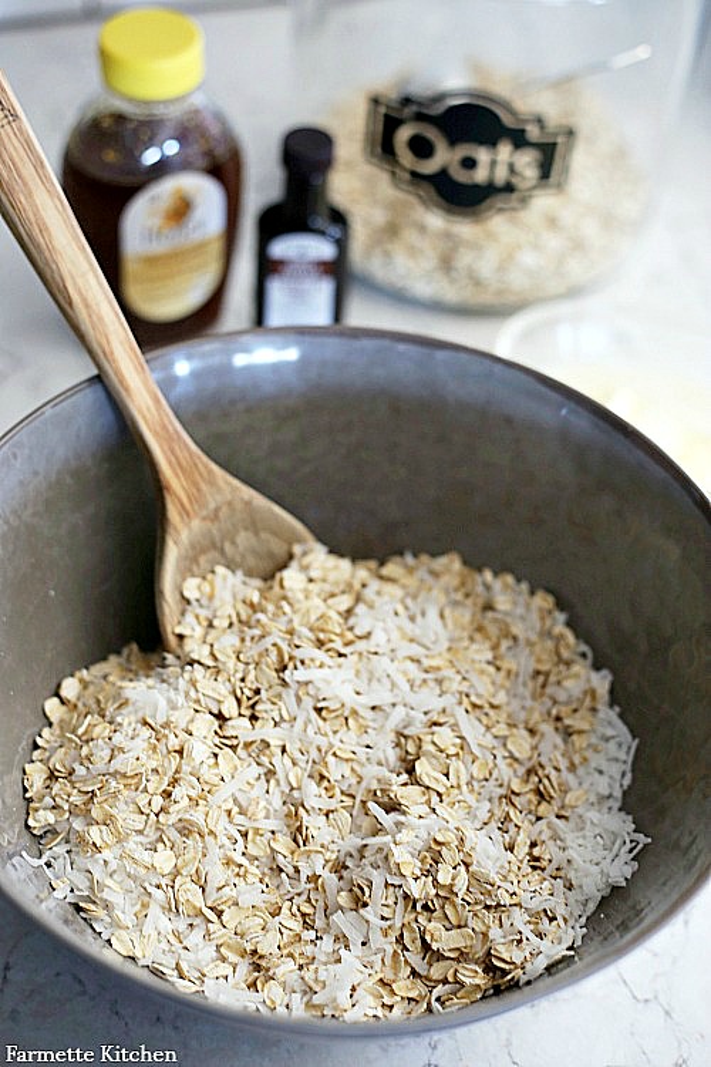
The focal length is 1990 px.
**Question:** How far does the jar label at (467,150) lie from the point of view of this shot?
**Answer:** 0.989 meters

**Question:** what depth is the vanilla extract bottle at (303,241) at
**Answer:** 0.955 meters

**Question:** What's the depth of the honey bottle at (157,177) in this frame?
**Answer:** 0.951 meters

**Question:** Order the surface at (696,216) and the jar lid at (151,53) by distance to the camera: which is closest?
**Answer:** The jar lid at (151,53)

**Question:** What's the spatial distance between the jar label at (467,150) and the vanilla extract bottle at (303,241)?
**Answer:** 0.101 meters

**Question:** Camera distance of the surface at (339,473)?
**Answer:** 0.893 meters

